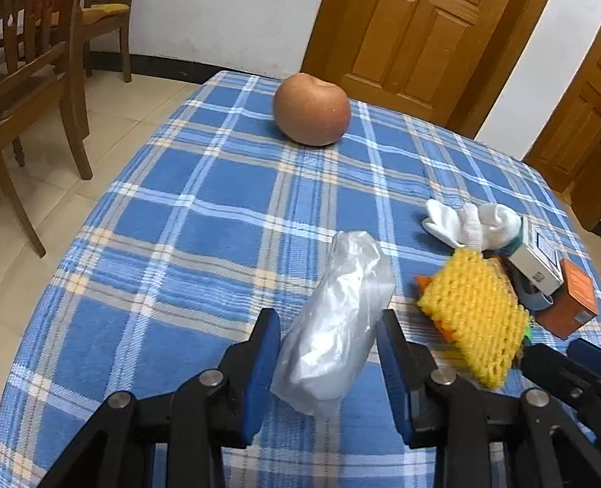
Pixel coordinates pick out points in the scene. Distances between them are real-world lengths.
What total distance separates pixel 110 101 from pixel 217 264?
1606mm

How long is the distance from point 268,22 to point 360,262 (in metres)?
1.546

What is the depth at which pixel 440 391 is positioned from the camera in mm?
69

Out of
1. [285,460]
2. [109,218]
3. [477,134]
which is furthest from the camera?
[477,134]

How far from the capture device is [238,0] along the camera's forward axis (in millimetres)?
1166

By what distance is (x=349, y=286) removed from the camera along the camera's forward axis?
4.55 inches

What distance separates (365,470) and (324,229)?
0.525 ft

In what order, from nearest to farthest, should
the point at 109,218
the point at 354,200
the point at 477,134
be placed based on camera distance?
the point at 109,218 → the point at 354,200 → the point at 477,134

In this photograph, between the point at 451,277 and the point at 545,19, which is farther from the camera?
the point at 545,19

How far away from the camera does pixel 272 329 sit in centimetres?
11.0

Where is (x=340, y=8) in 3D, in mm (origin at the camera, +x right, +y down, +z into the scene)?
(171, -1175, 1268)

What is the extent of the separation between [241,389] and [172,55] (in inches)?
71.84

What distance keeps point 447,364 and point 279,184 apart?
18.0 cm

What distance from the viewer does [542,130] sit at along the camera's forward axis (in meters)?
1.304

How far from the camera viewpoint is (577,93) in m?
1.075

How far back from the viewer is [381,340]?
0.349 ft

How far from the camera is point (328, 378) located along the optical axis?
0.331ft

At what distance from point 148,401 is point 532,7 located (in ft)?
5.789

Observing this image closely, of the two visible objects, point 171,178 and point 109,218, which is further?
point 171,178

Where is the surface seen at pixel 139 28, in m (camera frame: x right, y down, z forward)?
(-0.911, -1.145, 1.277)

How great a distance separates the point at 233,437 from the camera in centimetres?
6.7

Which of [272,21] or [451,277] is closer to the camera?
[451,277]

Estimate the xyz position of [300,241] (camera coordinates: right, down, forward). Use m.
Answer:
(0.000, -0.001, 0.216)
